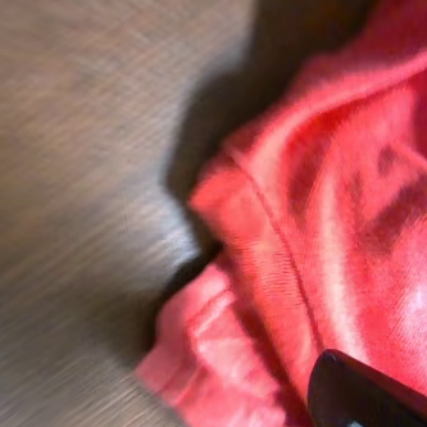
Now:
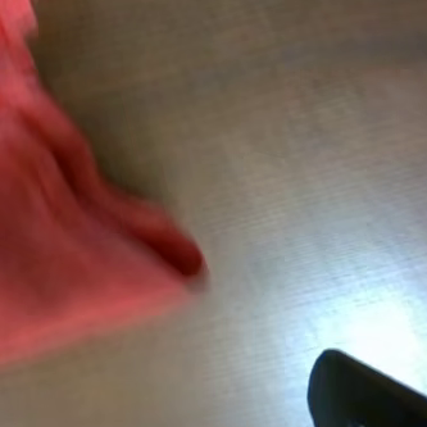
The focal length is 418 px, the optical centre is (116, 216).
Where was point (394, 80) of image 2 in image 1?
out of view
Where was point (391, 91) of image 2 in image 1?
out of view
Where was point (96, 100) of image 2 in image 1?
out of view
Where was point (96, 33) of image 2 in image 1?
out of view
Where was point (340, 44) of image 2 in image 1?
out of view
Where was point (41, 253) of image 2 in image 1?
out of view
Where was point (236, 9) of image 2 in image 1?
out of view
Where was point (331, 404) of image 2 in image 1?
on the gripper
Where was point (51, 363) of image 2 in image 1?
out of view
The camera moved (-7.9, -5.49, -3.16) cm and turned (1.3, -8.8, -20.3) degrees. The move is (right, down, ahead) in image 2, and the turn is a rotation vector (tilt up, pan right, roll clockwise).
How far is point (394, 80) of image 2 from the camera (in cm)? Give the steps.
Match in image 1: out of view, so can't triangulate
Depth by eye ~ 13.7 cm
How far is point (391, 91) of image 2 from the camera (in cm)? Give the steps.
Match in image 1: out of view, so can't triangulate
Depth by eye ~ 13.7 cm
